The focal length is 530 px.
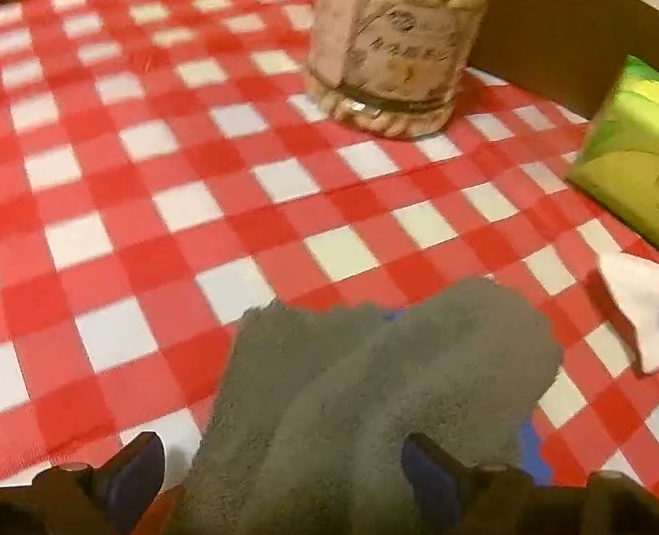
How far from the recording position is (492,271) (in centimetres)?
26.5

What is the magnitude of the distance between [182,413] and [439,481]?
0.11 m

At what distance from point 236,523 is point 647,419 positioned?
21.0 centimetres

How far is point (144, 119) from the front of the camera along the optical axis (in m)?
0.28

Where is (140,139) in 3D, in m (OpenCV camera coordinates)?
(-0.101, -0.071, 0.268)

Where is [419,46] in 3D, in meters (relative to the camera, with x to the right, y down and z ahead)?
(0.050, -0.120, 0.266)

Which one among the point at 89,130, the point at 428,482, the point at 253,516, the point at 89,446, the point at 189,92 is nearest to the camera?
the point at 428,482

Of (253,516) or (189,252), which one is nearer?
(253,516)

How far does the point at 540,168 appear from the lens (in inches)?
13.01

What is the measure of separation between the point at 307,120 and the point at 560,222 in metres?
0.17

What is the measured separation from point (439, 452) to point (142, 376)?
0.12 m

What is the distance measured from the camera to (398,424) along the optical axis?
0.539ft

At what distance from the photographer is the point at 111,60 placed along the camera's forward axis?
0.31 meters

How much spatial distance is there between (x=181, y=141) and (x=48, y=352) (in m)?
0.14

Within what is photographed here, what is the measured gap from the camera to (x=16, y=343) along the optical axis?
181 millimetres

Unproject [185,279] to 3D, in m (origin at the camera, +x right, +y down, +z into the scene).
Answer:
(-0.061, 0.005, 0.219)

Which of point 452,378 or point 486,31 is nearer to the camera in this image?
point 452,378

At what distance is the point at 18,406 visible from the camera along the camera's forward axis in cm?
16.6

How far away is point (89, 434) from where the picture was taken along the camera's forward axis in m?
0.17

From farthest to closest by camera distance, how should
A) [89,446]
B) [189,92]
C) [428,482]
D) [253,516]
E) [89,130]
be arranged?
[189,92]
[89,130]
[89,446]
[253,516]
[428,482]

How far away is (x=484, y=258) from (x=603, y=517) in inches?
8.10

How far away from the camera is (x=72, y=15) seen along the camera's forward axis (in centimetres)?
34.7

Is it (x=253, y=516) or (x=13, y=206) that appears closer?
(x=253, y=516)
